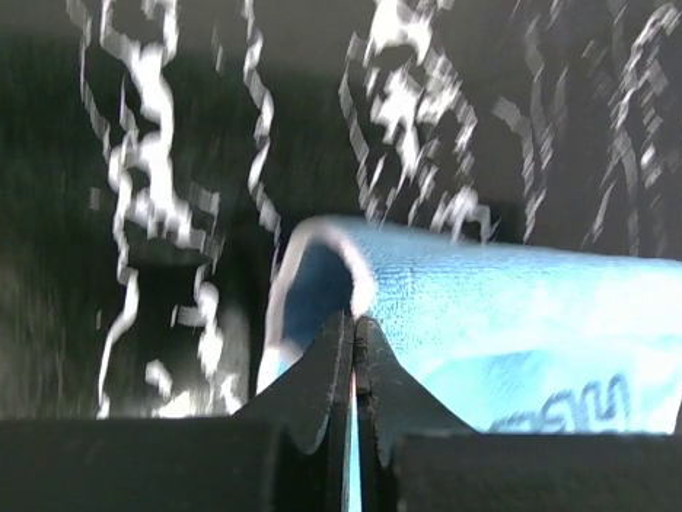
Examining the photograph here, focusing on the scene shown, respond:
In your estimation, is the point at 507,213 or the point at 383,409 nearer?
the point at 383,409

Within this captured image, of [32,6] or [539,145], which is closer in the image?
[32,6]

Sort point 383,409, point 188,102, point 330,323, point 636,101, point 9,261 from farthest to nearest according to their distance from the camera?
point 636,101, point 188,102, point 9,261, point 330,323, point 383,409

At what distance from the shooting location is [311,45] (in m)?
0.21

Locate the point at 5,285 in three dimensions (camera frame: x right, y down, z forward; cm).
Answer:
(-10.0, 0.9, 17.2)

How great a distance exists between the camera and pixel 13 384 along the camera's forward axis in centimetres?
17.4

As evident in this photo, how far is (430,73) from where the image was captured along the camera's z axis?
0.787 ft

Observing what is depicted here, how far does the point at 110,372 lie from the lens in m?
0.19

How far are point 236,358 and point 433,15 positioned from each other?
162 mm

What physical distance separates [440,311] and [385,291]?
21 mm

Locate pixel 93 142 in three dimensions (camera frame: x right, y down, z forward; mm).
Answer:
(-78, -36, 182)

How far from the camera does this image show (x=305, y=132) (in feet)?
0.70

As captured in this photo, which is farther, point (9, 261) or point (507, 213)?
point (507, 213)

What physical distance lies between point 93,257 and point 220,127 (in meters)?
0.06

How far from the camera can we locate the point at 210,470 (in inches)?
1.28

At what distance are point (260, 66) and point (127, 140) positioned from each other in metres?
0.05

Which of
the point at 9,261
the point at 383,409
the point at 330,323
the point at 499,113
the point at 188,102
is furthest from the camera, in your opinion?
the point at 499,113

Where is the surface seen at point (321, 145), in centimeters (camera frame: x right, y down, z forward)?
(-0.7, -4.2, 21.8)

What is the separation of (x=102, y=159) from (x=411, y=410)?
0.465 ft

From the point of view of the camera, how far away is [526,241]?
26.9cm

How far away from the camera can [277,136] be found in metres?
0.21

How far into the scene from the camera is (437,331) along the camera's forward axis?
165 millimetres

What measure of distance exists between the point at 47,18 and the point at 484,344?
0.549ft
